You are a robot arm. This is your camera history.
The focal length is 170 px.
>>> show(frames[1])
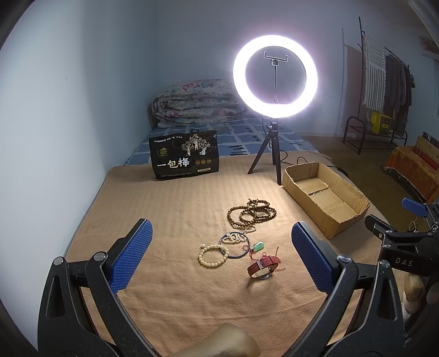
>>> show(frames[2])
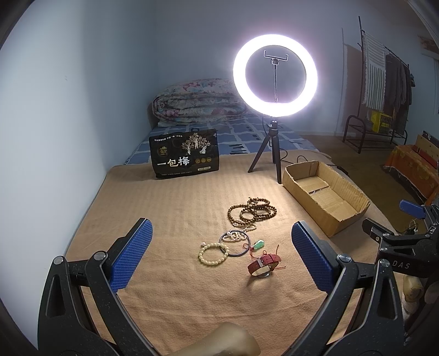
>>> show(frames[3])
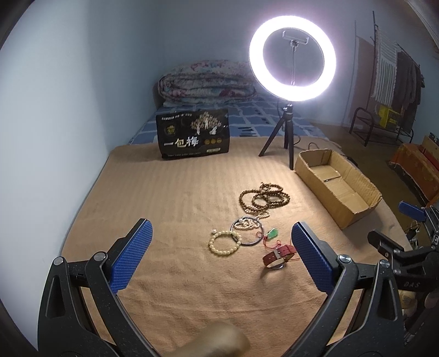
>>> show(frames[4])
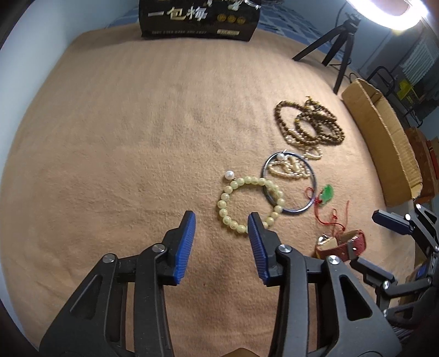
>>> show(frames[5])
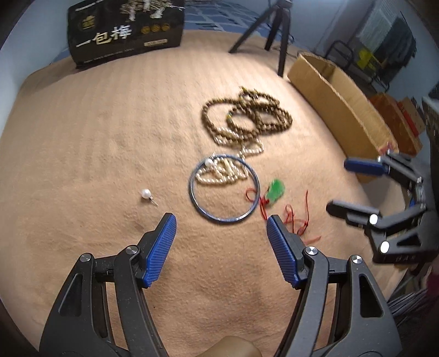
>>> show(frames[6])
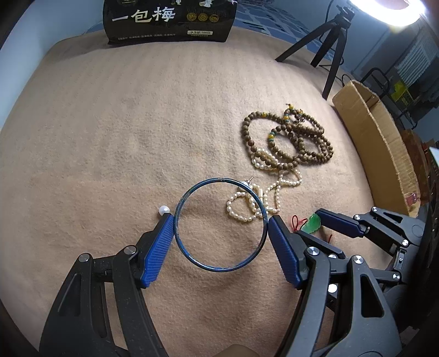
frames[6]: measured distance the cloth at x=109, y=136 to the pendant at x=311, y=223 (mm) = 219
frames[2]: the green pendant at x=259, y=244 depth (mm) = 340
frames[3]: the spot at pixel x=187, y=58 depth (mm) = 1276
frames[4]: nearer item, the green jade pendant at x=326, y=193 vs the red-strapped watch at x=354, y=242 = red-strapped watch
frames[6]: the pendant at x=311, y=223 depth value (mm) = 144
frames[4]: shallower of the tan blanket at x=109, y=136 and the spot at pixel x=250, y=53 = tan blanket at x=109, y=136
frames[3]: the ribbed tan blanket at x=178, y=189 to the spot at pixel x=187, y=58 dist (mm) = 1395
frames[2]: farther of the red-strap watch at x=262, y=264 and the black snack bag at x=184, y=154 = black snack bag
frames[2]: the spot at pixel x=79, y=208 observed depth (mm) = 396
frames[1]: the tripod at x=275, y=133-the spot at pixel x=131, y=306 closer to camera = spot at pixel x=131, y=306
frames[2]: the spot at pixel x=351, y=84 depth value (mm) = 1485
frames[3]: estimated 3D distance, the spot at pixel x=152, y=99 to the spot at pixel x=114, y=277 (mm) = 1212
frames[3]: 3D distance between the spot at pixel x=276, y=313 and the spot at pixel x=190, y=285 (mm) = 158
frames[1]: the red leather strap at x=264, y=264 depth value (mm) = 255
